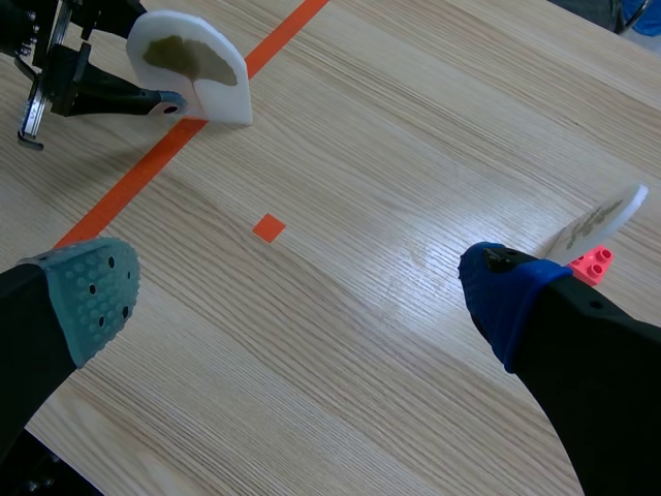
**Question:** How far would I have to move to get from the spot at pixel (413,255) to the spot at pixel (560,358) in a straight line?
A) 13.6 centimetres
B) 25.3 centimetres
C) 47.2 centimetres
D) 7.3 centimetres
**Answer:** B

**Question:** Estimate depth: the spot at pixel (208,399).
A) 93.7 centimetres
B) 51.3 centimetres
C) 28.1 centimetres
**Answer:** C

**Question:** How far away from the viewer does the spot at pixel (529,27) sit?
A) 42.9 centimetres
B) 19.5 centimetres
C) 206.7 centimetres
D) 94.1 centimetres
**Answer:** A

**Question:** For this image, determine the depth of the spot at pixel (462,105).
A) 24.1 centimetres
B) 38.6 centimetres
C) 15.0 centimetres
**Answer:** B

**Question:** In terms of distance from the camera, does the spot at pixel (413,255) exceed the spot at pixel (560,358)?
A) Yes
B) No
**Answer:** A

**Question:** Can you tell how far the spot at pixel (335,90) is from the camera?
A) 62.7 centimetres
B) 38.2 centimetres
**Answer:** B

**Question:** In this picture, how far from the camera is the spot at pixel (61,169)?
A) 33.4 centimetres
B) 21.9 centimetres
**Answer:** A

